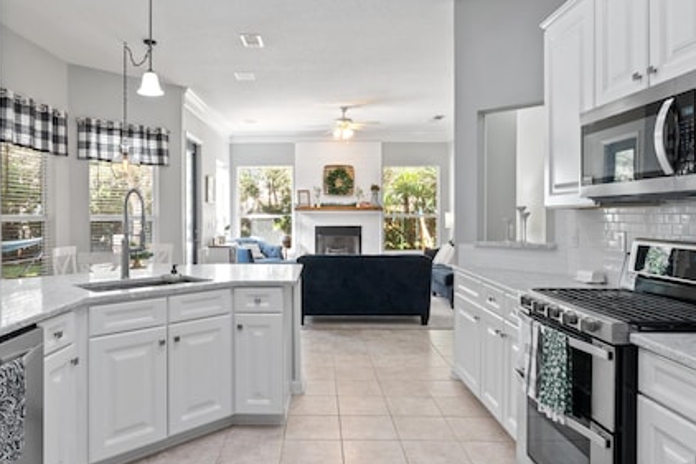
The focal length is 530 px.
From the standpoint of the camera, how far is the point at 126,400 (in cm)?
242

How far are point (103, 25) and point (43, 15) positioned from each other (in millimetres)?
446

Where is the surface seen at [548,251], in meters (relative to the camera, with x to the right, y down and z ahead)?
(1.25, 0.12, 3.41)

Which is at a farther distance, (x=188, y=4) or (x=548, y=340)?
(x=188, y=4)

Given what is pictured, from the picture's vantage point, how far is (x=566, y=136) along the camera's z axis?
2736 millimetres

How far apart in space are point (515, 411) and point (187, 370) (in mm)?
1681

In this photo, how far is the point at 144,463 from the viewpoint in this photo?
254cm

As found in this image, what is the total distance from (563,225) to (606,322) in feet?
5.62

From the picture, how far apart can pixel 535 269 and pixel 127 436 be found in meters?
2.57

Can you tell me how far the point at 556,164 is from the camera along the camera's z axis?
284 cm

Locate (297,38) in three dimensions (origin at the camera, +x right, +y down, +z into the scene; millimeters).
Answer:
(-466, -1758, 4717)

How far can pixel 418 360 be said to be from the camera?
14.8 feet

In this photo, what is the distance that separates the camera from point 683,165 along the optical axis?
6.04 ft

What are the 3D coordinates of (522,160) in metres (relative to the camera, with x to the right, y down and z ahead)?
(1.39, -0.58, 4.33)

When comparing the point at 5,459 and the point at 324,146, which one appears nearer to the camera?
the point at 5,459

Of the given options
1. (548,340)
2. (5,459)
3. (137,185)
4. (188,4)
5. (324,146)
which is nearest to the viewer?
(5,459)

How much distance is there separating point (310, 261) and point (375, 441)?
9.89 ft

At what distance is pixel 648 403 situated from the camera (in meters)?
1.62

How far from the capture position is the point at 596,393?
179 cm

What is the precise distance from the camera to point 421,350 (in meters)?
4.83

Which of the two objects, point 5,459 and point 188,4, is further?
point 188,4

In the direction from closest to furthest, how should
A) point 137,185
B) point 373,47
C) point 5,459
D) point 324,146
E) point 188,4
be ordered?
point 5,459
point 188,4
point 373,47
point 137,185
point 324,146

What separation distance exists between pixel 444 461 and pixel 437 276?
4617mm
